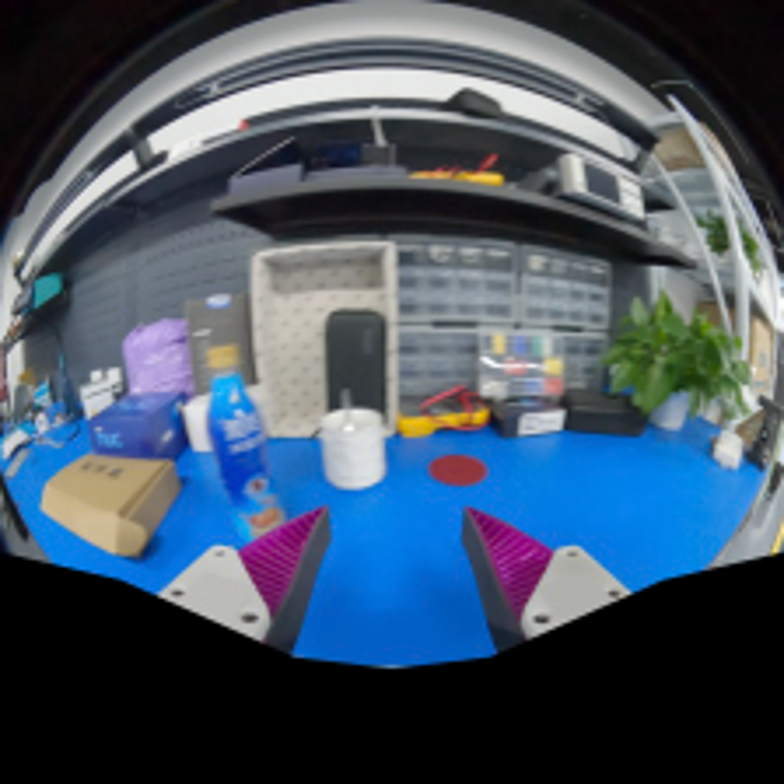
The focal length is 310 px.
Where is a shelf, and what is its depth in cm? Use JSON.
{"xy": [421, 204], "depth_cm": 51.9}
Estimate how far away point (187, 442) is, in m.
0.510
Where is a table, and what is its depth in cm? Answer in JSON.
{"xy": [526, 491], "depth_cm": 39.0}
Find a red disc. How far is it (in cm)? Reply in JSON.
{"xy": [456, 463], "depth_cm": 46.8}
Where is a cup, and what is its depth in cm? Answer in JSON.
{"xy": [351, 449], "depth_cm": 38.5}
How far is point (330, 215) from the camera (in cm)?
60.2
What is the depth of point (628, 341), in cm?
54.8
